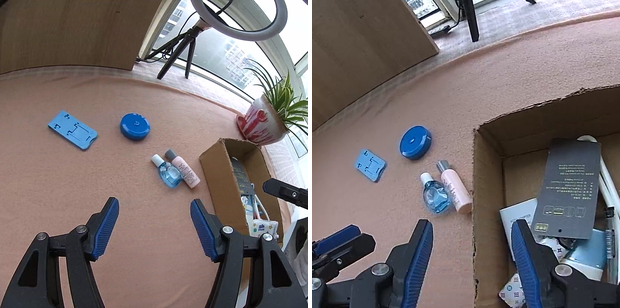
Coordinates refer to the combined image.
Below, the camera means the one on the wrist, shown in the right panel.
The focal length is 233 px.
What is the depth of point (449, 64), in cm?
36.6
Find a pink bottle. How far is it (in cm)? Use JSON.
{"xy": [456, 187], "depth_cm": 24.6}
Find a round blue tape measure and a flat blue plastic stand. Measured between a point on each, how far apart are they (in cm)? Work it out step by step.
Round blue tape measure: at (415, 143), depth ≈ 31.3 cm
Flat blue plastic stand: at (370, 165), depth ≈ 35.6 cm
Difference across the image ≈ 9.4 cm
Depth difference = 35.6 - 31.3 = 4.3 cm
Total distance = √(difference across the image² + depth difference²) = √(9.4² + 4.3²) = 10.3 cm
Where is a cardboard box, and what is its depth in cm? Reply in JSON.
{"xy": [487, 206], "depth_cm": 19.3}
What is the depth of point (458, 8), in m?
0.420
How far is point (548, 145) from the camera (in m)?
0.226
